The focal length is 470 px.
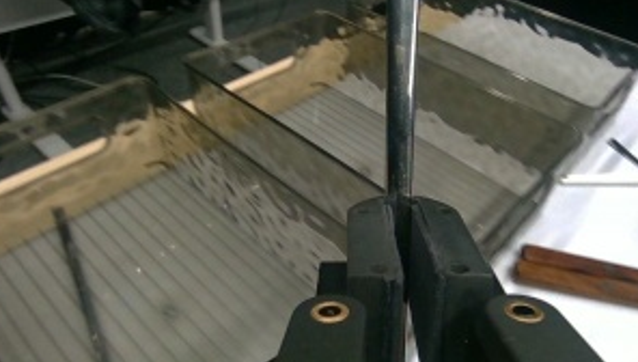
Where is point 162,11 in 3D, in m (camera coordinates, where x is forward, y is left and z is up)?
(2.140, 0.676, 0.736)

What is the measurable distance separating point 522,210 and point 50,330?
0.949ft

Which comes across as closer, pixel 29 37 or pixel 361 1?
pixel 361 1

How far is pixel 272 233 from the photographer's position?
1.012 feet

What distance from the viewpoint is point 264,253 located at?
32.2cm

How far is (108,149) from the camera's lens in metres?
0.352

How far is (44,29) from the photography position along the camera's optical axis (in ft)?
6.114

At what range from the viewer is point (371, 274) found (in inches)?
3.06

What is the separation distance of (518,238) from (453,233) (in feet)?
0.940

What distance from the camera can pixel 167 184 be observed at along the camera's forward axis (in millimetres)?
368

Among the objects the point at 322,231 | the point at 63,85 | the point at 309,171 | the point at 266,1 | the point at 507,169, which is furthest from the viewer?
the point at 266,1

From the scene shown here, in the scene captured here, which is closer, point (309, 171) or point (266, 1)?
point (309, 171)

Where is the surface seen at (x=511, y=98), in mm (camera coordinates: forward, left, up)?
(382, -161, 69)

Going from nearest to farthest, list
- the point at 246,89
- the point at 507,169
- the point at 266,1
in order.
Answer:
the point at 507,169 < the point at 246,89 < the point at 266,1

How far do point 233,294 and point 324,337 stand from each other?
24.5 cm

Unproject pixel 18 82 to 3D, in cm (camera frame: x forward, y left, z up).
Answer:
(168.7, 101.7, 33.0)

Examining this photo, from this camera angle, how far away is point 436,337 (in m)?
0.076

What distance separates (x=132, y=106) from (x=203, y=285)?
0.141 m

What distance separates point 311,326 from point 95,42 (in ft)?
6.962

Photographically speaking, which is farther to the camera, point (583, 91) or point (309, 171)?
point (583, 91)

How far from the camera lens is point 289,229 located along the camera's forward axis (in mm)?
289

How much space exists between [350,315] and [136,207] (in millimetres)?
313

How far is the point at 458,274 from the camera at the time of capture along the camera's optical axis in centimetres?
7.4
